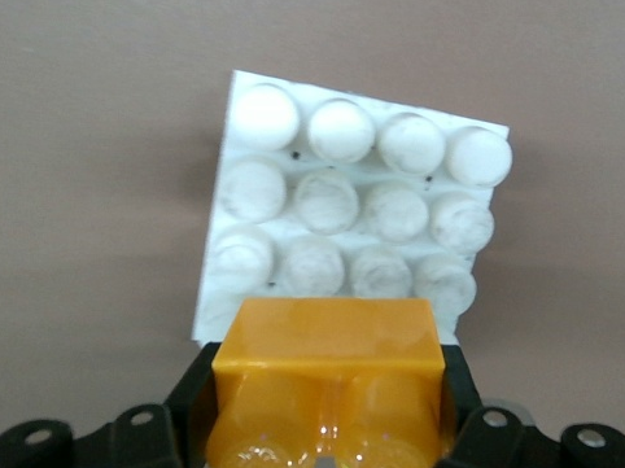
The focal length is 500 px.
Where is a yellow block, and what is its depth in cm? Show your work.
Location: (324, 377)
Opposite edges: (217, 390), (441, 390)
Span in pixels = 441 - 217 = 224 px
True span ≈ 5.9 cm
Depth = focal length * true span / span in pixels = 500 * 5.9 / 224 = 13.2 cm
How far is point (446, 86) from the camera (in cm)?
22.8
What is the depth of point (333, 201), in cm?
19.4
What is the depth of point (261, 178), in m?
0.19
